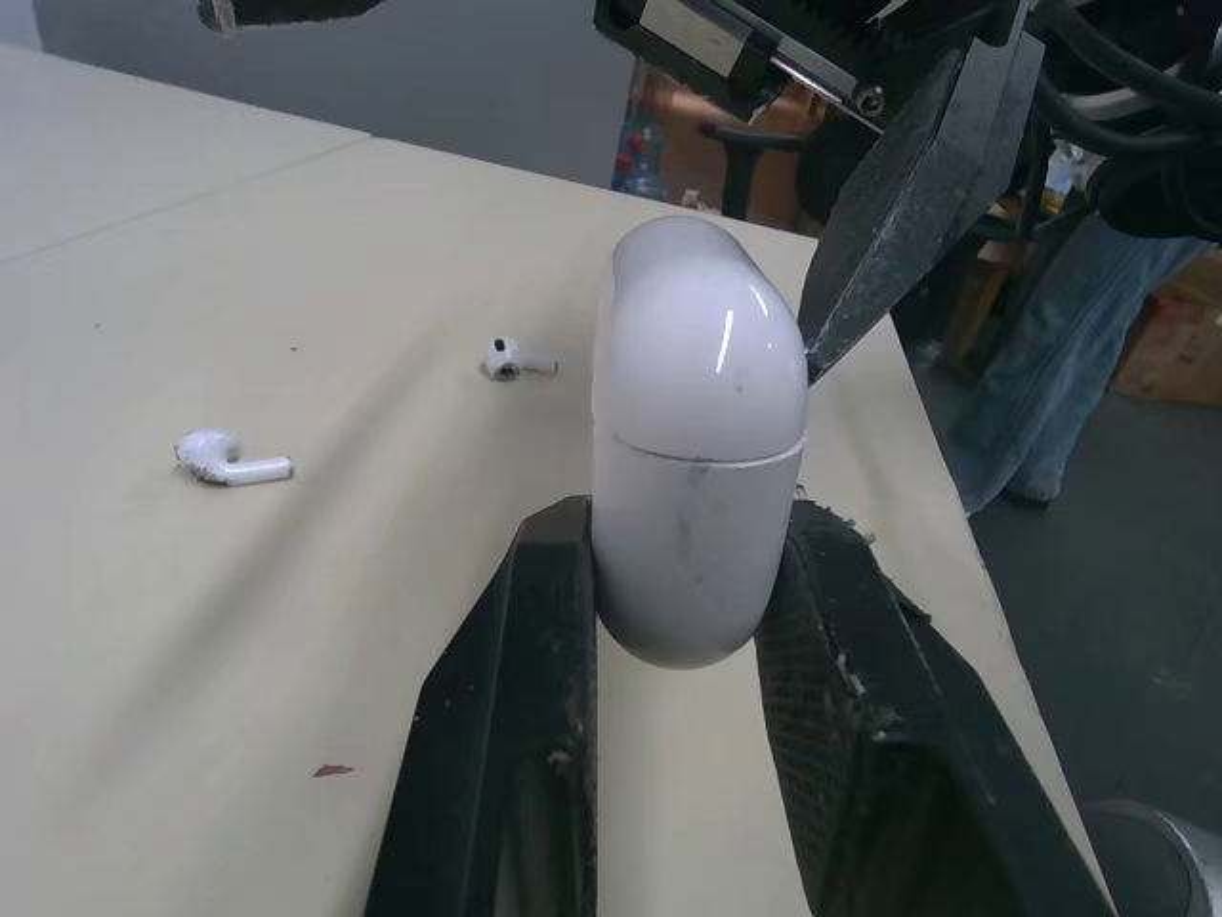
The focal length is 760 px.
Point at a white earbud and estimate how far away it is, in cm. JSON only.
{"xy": [506, 362], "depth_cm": 28.1}
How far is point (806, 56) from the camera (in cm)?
12.9
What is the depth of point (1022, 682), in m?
0.212
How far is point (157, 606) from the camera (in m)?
0.174
